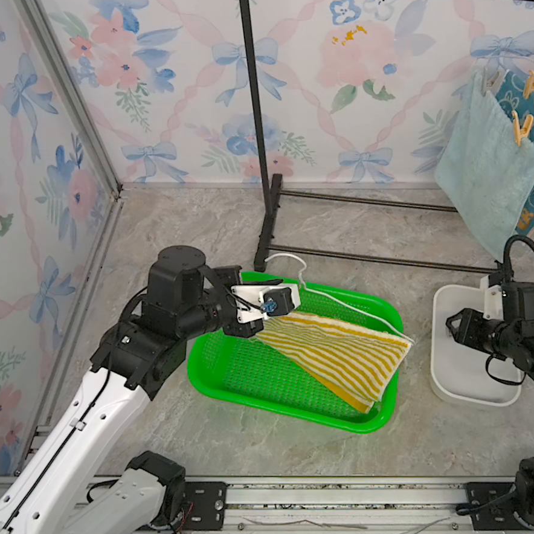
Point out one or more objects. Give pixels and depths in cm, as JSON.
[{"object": "black clothes rack", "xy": [266, 199], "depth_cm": 110.4}]
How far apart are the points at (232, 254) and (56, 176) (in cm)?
42.8
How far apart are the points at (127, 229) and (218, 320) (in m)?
0.649
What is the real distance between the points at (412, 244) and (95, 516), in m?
0.840
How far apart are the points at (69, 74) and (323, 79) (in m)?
0.563
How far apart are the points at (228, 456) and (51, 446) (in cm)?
43.5
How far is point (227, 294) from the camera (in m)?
0.617
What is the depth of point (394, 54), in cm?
98.3
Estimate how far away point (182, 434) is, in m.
0.836
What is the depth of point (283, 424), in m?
0.843
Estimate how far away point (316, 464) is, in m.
0.806
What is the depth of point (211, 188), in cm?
123.3
